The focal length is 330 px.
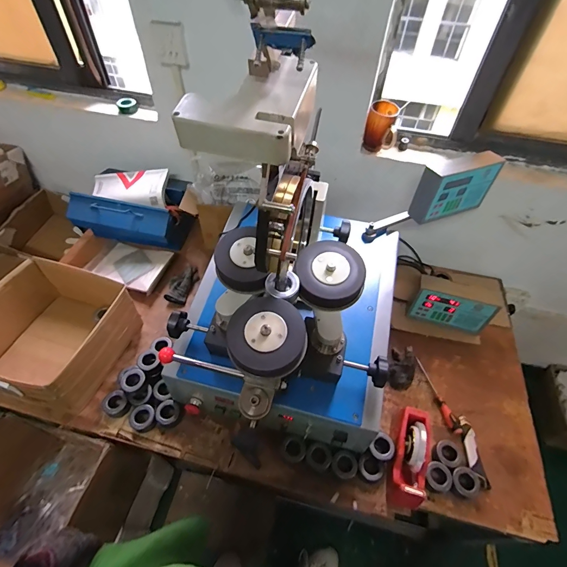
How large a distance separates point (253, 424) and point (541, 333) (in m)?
1.331

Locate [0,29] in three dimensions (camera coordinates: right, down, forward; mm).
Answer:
(-989, -890, 1165)

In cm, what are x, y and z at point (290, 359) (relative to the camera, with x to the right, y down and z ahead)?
(1.2, 12.3, 53.8)

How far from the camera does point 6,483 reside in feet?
2.851

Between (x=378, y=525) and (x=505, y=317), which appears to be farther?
(x=378, y=525)

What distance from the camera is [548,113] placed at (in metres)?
0.884

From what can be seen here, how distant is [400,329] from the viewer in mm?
1060

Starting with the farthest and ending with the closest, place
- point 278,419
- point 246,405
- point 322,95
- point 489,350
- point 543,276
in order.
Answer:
point 543,276
point 489,350
point 322,95
point 278,419
point 246,405

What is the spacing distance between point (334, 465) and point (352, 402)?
0.631 ft

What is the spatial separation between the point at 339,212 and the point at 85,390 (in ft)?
2.926

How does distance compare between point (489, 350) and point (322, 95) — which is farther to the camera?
point (489, 350)

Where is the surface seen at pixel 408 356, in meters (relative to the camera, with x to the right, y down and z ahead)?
(0.350, 0.203, 0.935)

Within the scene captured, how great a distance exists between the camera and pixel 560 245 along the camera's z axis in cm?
103.1

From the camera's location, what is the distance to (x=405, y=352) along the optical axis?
943 mm

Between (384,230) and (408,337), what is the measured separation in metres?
0.355

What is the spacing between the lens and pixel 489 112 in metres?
0.905

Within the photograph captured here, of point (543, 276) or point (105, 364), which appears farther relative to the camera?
point (543, 276)

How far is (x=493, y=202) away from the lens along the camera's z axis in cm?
100.1

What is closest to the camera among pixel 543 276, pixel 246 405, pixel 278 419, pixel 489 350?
pixel 246 405

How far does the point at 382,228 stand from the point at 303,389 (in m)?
0.495

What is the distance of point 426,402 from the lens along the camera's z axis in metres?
0.910

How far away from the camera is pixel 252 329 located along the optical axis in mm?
556

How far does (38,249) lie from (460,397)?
1.652m
